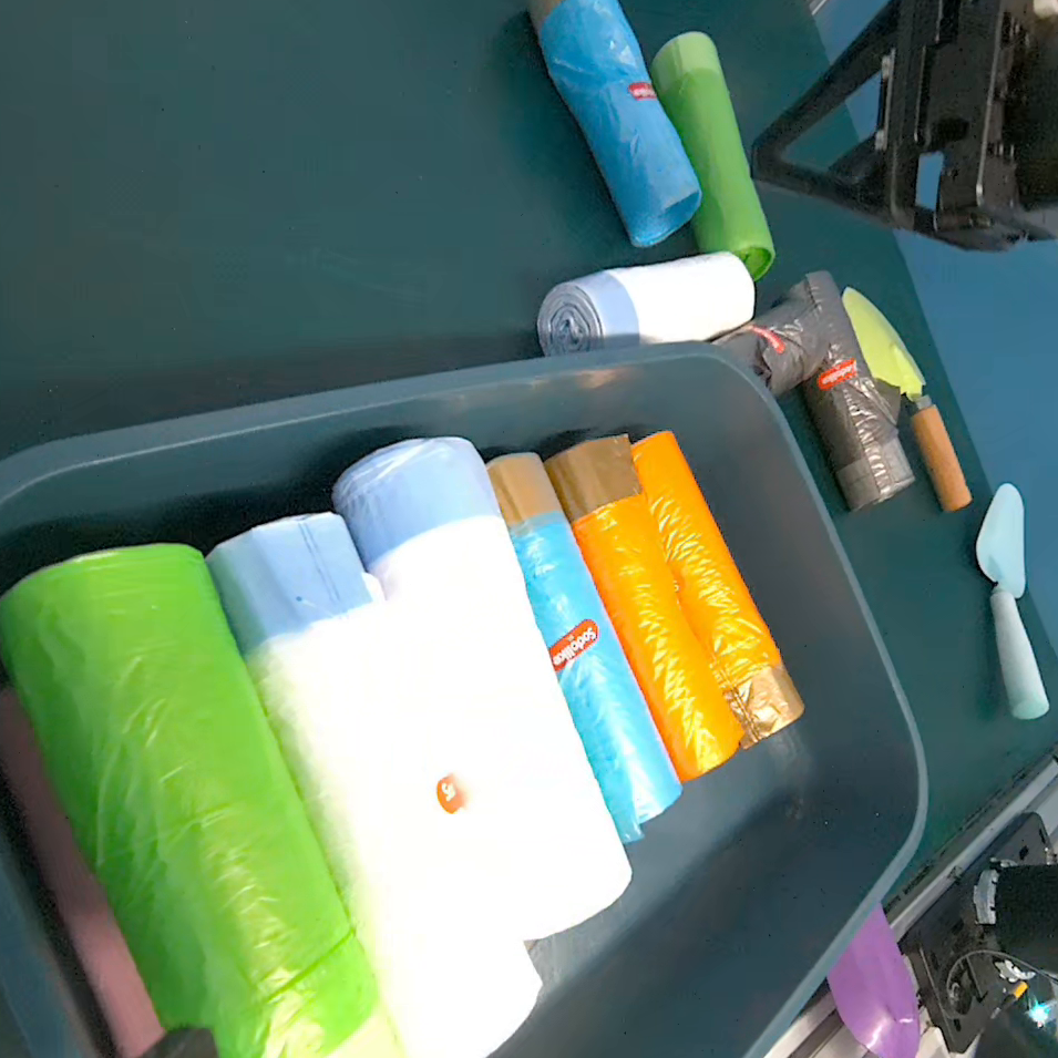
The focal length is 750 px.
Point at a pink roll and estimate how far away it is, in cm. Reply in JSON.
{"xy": [105, 975], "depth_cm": 18.5}
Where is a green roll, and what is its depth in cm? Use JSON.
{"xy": [688, 65], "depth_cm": 47.1}
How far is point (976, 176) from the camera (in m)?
0.246
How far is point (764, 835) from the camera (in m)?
0.380
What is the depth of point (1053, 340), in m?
0.648
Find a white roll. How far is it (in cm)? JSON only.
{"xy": [674, 300], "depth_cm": 39.1}
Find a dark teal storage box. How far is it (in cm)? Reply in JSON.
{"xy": [681, 979], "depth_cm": 30.5}
